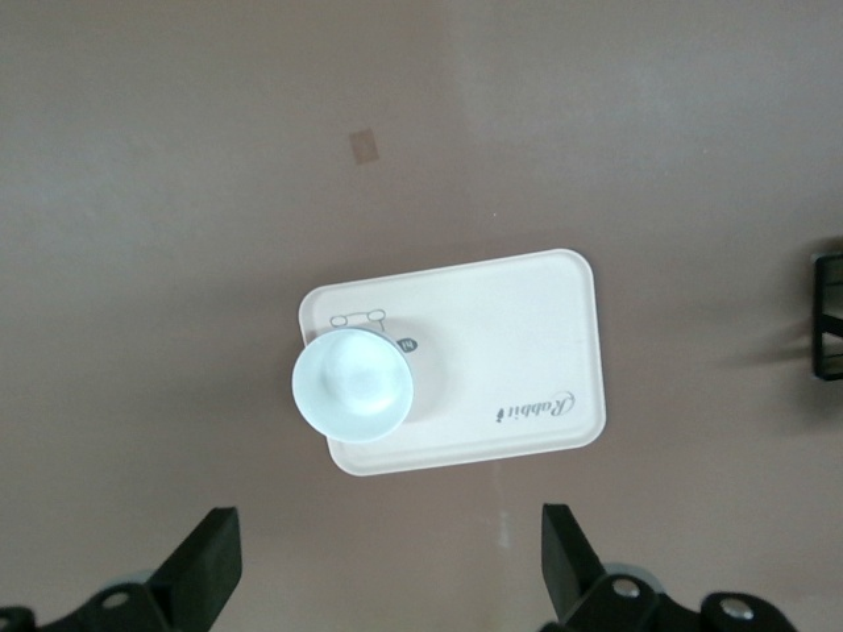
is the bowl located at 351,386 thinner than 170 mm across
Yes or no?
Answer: yes
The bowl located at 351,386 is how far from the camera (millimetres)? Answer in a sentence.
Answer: The bowl located at 351,386 sits 547 mm from the camera.
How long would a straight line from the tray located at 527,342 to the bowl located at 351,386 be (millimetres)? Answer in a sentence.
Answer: The distance of the tray located at 527,342 from the bowl located at 351,386 is about 194 mm.
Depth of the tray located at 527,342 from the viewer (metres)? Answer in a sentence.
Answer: The distance from the camera to the tray located at 527,342 is 0.543 m.
